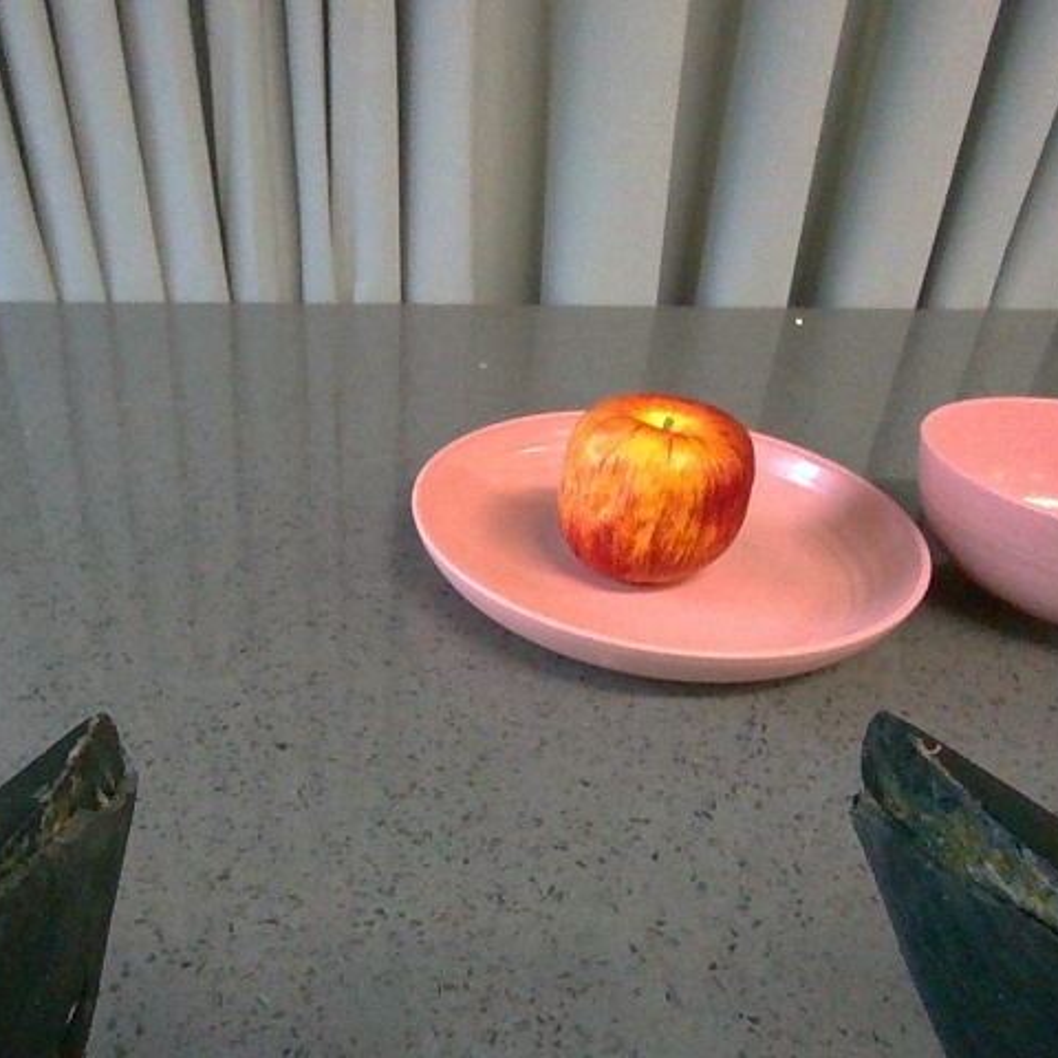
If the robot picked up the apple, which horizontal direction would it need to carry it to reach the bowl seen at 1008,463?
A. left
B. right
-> B
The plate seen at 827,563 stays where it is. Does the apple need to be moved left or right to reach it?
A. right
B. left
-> A
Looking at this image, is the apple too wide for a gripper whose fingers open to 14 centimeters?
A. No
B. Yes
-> A
